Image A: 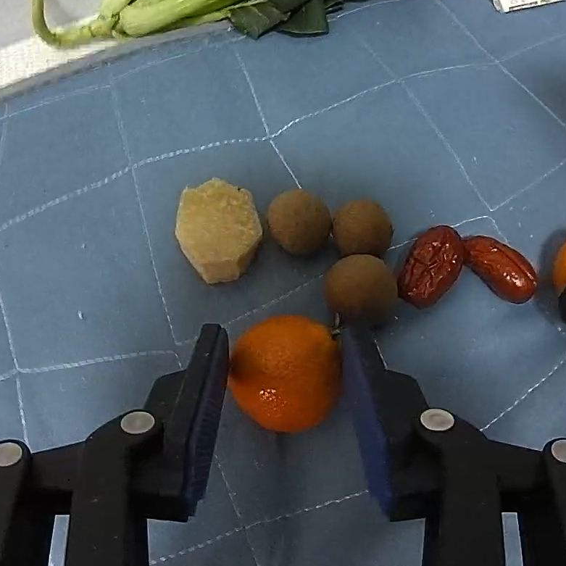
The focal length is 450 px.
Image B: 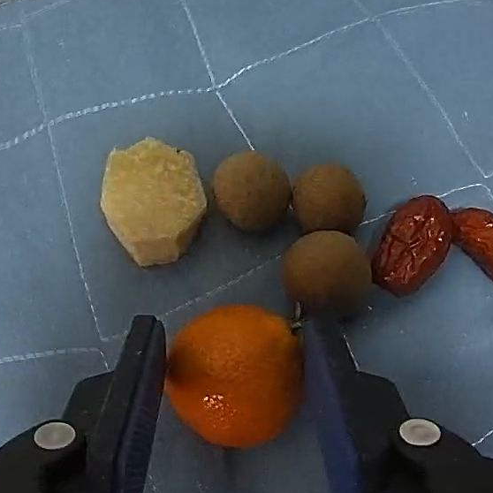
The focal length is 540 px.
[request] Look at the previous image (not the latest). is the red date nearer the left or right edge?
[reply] Right.
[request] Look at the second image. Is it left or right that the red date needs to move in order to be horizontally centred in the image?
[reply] Left.
